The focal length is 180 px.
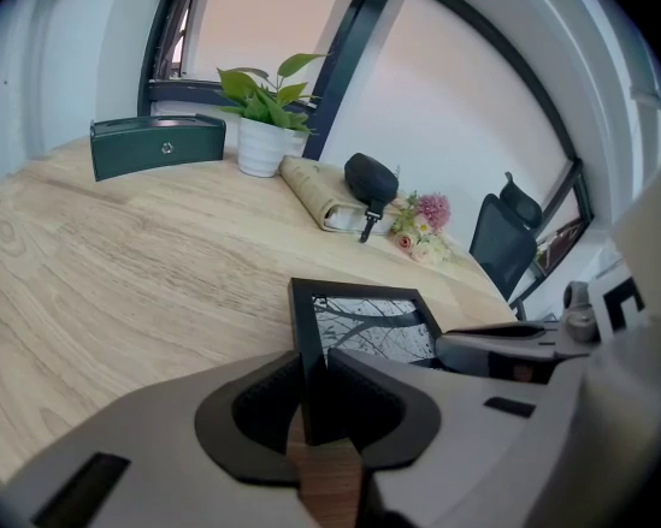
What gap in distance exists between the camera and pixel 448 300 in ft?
0.84

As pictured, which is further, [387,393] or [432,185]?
[432,185]

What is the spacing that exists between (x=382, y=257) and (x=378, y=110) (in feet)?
2.57

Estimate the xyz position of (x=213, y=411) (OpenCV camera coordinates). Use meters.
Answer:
(-0.040, 0.052, 0.045)

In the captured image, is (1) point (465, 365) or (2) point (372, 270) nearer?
(1) point (465, 365)

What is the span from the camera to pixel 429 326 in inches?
6.31

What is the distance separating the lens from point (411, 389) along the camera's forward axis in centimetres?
6.6

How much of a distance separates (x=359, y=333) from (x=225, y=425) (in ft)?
0.36

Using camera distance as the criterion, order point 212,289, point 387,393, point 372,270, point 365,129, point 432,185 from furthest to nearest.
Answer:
point 432,185 → point 365,129 → point 372,270 → point 212,289 → point 387,393

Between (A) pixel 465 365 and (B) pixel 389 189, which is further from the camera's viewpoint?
(B) pixel 389 189

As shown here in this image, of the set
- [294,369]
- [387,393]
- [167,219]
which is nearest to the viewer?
[387,393]

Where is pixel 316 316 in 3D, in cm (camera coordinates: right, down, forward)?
(-1.0, 3.8, 12.7)

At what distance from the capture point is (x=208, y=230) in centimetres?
16.1

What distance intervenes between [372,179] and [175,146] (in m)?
0.33

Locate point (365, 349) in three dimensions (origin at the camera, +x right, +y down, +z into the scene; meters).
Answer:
(0.027, 0.065, 0.130)

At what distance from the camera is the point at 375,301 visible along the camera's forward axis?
0.16 m

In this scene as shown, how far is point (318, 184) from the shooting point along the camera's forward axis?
0.26 metres

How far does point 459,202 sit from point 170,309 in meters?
1.28

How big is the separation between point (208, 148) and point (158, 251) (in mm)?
276

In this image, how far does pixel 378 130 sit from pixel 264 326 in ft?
3.00

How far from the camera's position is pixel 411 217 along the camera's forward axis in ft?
1.00

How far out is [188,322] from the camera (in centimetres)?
9.5

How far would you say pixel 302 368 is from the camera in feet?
0.34
